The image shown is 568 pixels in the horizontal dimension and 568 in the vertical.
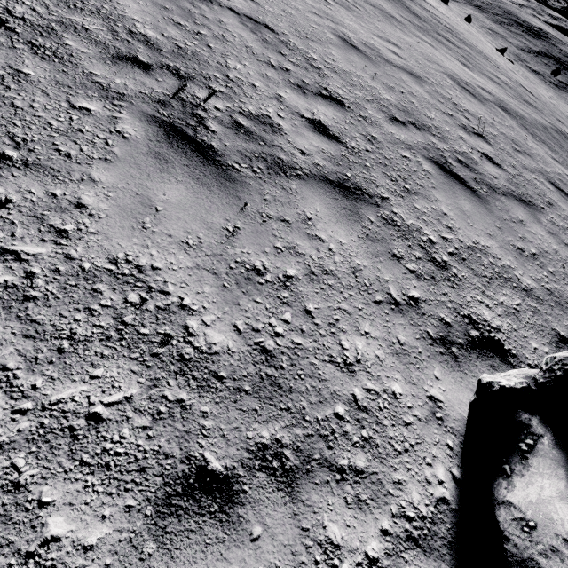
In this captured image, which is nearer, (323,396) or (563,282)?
(323,396)

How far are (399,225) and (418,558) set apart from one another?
2.91 metres

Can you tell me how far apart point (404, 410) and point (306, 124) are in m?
3.56

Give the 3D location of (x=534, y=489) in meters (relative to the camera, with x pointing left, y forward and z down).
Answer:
(-1.43, 1.62, 1.17)

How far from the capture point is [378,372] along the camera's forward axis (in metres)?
2.20

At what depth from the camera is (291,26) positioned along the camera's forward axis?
558 centimetres

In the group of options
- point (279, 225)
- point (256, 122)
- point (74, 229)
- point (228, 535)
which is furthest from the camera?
point (256, 122)

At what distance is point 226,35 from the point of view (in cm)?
434

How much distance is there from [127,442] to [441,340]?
101 inches

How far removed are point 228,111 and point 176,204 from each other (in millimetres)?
1682

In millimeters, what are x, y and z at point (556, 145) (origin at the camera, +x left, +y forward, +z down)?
(-9309, 9688, -4738)

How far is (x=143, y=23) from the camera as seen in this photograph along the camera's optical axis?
3658mm

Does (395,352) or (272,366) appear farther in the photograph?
(395,352)

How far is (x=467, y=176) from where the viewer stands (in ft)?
15.9

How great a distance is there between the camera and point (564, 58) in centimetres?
7038

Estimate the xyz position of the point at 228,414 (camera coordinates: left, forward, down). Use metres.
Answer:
(0.33, 1.69, 0.77)

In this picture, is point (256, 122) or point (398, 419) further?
point (256, 122)

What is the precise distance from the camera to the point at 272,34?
5012 mm

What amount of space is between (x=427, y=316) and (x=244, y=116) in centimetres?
302

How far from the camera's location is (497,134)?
696cm

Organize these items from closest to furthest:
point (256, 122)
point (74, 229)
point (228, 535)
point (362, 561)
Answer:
point (228, 535) → point (362, 561) → point (74, 229) → point (256, 122)

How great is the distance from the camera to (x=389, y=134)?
4582mm

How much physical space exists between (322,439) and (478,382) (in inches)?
51.7
